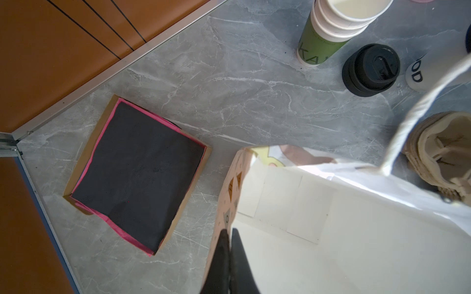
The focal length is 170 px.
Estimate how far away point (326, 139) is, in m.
0.340
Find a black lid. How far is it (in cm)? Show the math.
Pixel: (370, 71)
Edge pixels: (357, 51), (385, 89)
Apparent size = sqrt((385 - 357)**2 + (89 - 51)**2) = 47 px
Actual size ~ 8.8 cm
Depth = focal length * actual size / apparent size = 170 * 8.8 / 47 = 31.8 cm
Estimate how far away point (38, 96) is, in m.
0.361
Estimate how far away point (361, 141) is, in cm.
33.6
